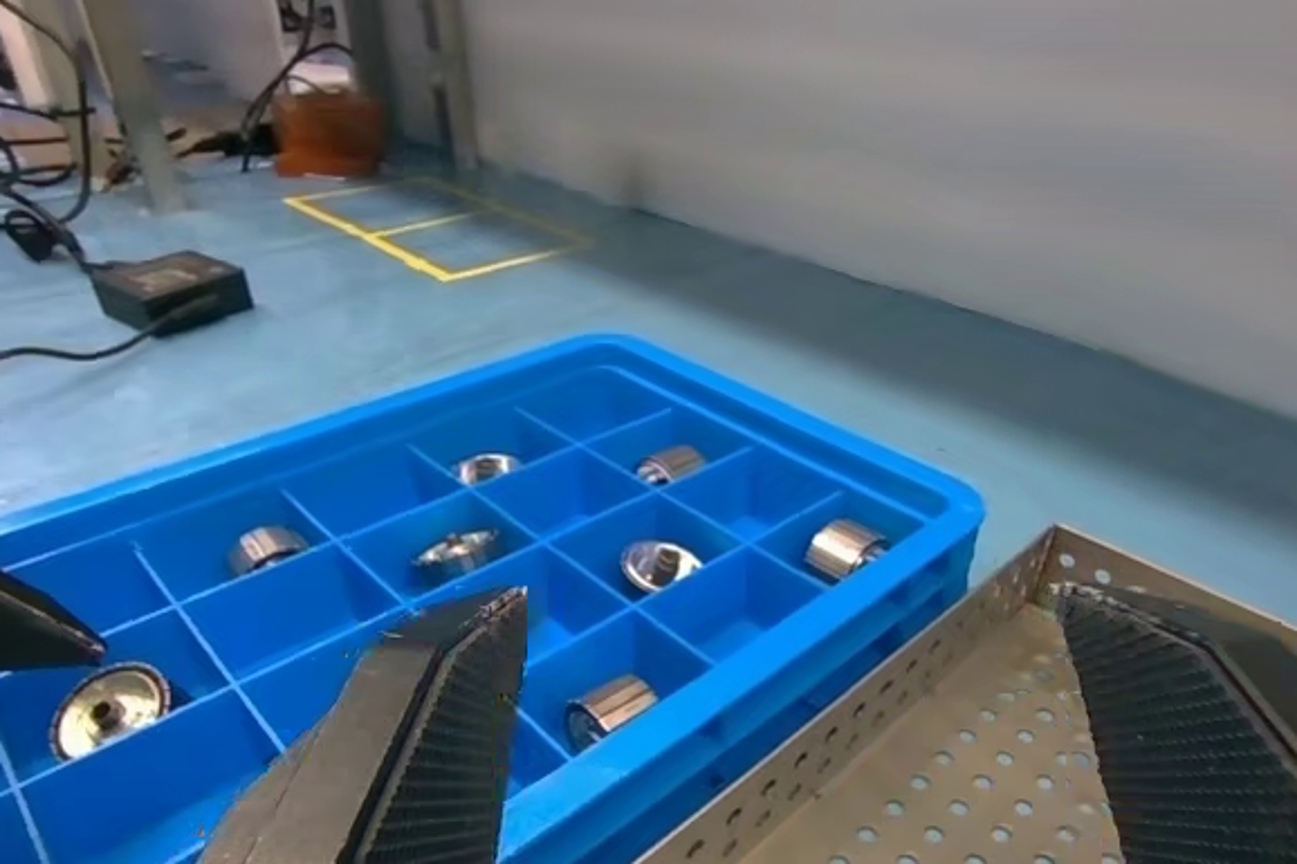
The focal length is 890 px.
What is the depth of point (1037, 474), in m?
0.457
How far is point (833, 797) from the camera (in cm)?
28.5
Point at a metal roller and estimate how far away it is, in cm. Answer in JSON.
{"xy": [595, 705], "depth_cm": 27.9}
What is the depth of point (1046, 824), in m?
0.280
